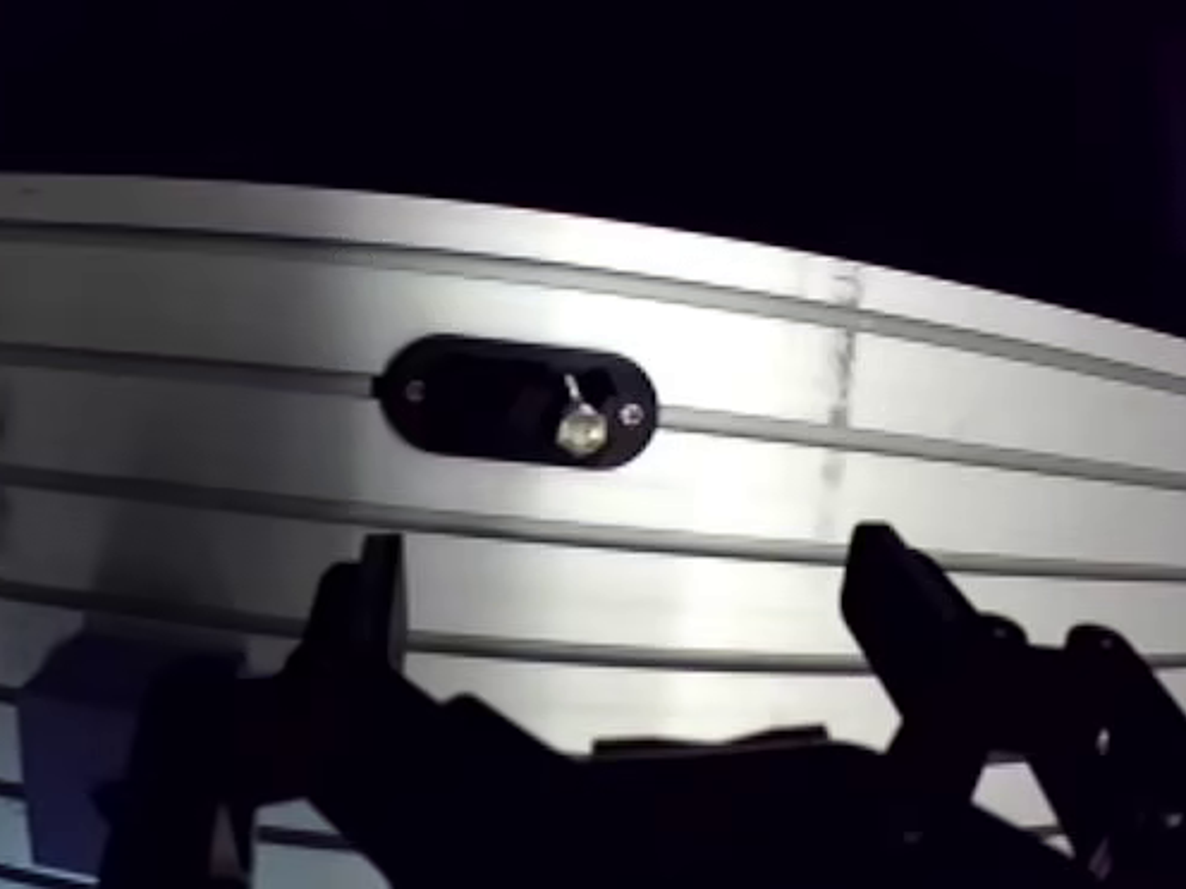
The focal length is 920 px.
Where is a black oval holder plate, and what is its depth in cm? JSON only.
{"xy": [472, 390], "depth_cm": 34.1}
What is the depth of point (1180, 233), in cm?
36.3
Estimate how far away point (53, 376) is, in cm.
34.3
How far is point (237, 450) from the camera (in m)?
0.351
